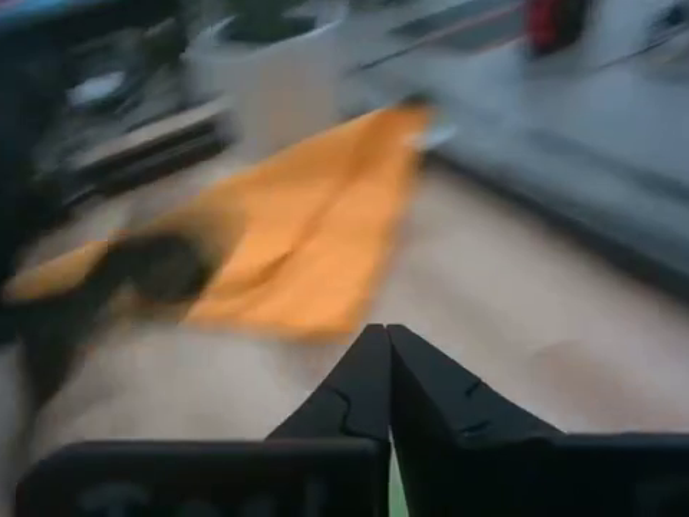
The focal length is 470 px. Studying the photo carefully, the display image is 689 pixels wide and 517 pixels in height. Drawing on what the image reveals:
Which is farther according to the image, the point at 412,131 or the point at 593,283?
the point at 412,131

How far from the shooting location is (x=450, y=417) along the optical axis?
6.4cm

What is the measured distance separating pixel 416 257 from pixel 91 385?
251mm

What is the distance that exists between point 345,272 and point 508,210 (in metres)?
0.149

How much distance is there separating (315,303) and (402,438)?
254 mm

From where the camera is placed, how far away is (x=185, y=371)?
1.025 feet

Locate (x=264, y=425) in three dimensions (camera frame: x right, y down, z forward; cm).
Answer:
(-4.7, 9.8, 27.3)

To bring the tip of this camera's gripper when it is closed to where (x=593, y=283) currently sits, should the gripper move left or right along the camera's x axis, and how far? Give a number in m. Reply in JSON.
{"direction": "right", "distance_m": 0.160}

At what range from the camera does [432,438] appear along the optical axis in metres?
0.069

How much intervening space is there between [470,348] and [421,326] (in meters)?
0.035

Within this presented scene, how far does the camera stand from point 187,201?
47.7cm

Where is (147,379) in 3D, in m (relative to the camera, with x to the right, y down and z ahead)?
(-0.134, 0.082, 0.312)

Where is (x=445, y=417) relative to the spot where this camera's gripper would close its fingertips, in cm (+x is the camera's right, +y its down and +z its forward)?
(0.5, 0.3, -4.5)

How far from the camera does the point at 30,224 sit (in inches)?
5.87

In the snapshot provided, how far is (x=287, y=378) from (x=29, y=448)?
0.545 ft

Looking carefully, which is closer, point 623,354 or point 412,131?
point 623,354

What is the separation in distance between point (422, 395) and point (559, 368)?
0.233 metres

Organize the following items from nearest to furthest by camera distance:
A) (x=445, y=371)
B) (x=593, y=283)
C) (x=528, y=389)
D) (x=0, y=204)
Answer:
(x=445, y=371) < (x=0, y=204) < (x=528, y=389) < (x=593, y=283)

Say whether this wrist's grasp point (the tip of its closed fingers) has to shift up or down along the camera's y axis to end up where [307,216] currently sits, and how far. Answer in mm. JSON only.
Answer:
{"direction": "up", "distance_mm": 57}

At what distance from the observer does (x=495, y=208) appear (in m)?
0.395

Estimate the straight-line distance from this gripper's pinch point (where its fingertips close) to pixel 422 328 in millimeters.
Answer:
207

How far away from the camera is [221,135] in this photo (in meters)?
0.559

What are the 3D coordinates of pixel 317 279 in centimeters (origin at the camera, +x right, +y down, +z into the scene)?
(-2.1, 1.6, 35.7)

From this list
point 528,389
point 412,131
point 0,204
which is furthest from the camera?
point 412,131

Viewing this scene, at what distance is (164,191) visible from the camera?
1.650ft

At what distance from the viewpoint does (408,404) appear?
81mm
